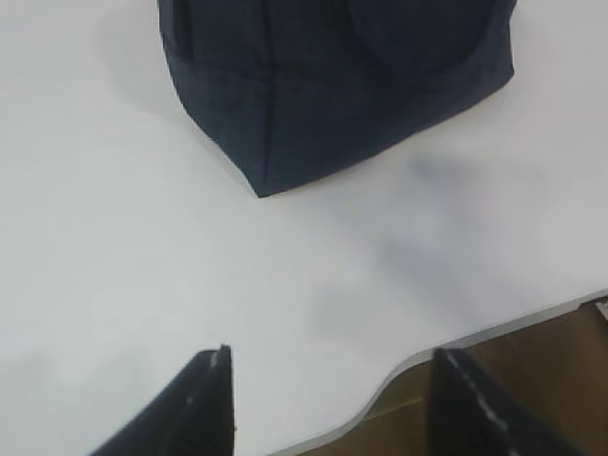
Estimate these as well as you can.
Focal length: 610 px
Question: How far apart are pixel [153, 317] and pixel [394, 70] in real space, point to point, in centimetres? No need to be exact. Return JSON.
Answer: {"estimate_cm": 18}

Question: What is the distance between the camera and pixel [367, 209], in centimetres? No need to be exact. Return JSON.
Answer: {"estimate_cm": 38}

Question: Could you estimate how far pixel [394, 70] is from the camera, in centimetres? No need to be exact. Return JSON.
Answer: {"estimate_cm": 33}

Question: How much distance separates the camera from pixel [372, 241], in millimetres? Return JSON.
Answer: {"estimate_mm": 363}

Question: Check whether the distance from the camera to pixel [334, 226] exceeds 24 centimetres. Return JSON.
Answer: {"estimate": true}

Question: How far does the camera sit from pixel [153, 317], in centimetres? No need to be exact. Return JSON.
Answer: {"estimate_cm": 33}

